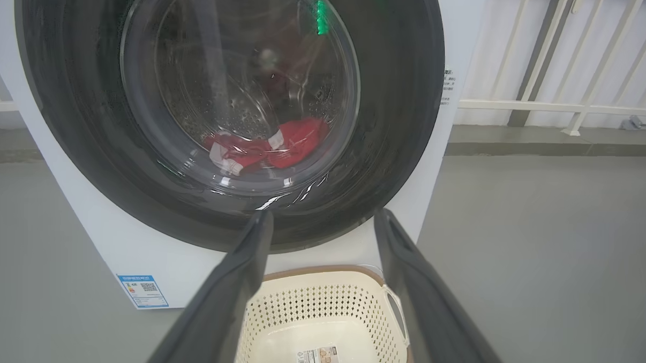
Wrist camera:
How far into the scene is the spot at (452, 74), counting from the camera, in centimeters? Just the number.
33.2
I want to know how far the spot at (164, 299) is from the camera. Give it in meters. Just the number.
0.536
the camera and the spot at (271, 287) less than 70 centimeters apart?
Yes.
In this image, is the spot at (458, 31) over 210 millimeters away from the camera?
Yes.
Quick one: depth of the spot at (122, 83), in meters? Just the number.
0.311
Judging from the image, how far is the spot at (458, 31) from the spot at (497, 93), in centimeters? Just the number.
124.0
